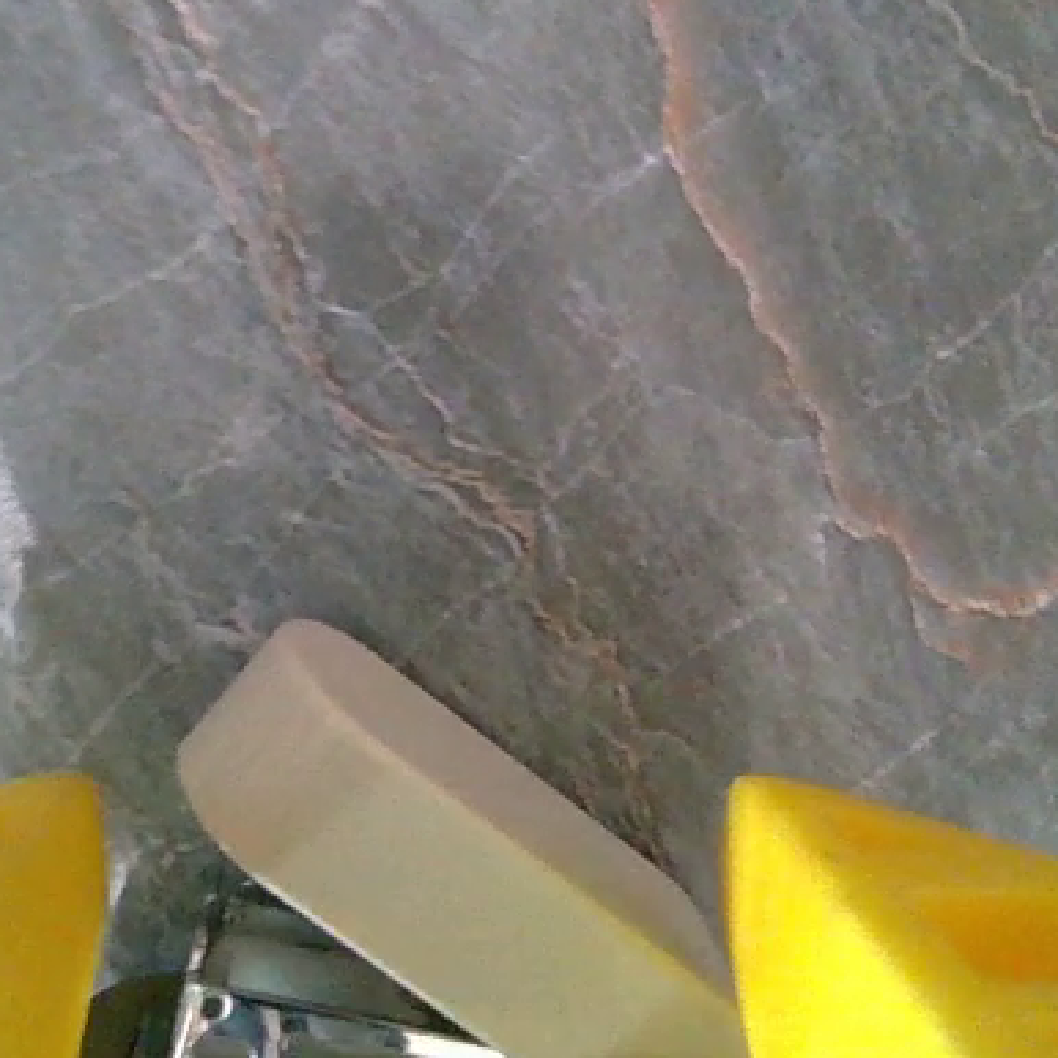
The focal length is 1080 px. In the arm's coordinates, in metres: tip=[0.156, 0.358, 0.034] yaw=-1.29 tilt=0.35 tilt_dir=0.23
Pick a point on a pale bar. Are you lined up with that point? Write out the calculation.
Pale bar: pixel (456, 875)
Going straight down, the gripper lands at: (415, 821)
Offset right in the image: about 0.004 m
Offset up in the image: about -0.005 m
Image right, in the arm's axes = (cos(yaw), sin(yaw)) = (cos(-1.29), sin(-1.29)) = (0.277, -0.961)
Image up, in the arm's axes = (-sin(yaw), cos(yaw)) = (0.961, 0.277)
Move = offset right * image right + offset up * image up = 0.004 * (0.277, -0.961) + (-0.005) * (0.961, 0.277) = (-0.004, -0.005) m
Target = tip + move = (0.156, 0.358) + (-0.004, -0.005) = (0.152, 0.353) m
Length of the move = sqrt((-0.004)^2 + (-0.005)^2) = 0.006 m
Lined up (within 0.02 m)? 0.006 < 0.02, so yes
